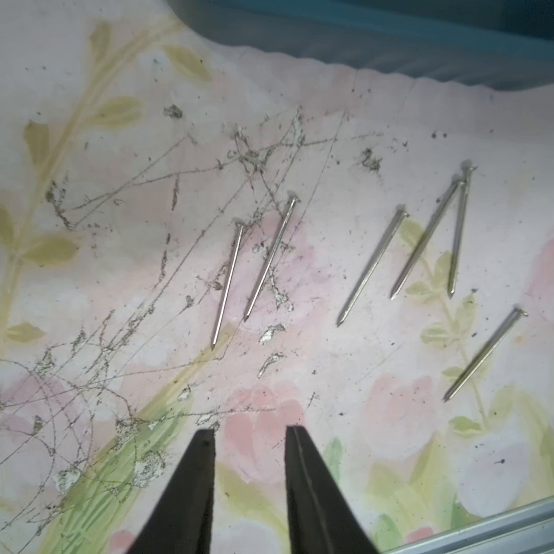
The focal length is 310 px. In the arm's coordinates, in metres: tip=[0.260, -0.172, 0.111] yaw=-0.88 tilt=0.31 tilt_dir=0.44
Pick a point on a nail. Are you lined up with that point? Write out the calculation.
Nail: pixel (402, 212)
Spot straight below the gripper: (239, 329)
Offset right in the picture ≈ 0.096 m
Offset up in the picture ≈ 0.066 m
Picture right, in the arm's axes = (cos(yaw), sin(yaw)) = (cos(-0.88), sin(-0.88)) = (0.637, -0.771)
Picture up, in the arm's axes = (-sin(yaw), cos(yaw)) = (0.771, 0.637)
Move = offset right × picture right + offset up × picture up = 0.096 × (0.637, -0.771) + 0.066 × (0.771, 0.637) = (0.112, -0.032) m
New position = tip + move = (0.260, -0.172) + (0.112, -0.032) = (0.372, -0.204) m
Length of the move = √(0.112² + (-0.032)²) = 0.116 m
Lined up (within 0.02 m)? 0.116 ≥ 0.02, so no
